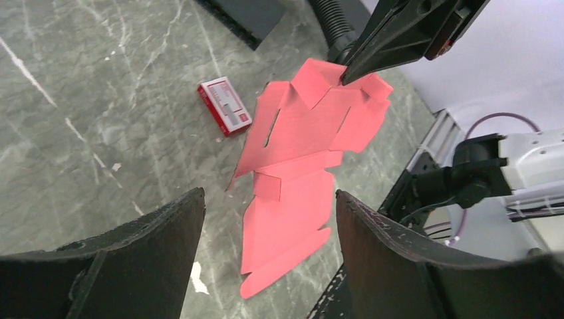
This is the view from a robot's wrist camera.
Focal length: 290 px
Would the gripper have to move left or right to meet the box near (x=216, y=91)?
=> left
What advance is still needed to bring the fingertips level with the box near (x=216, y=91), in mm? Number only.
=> 202
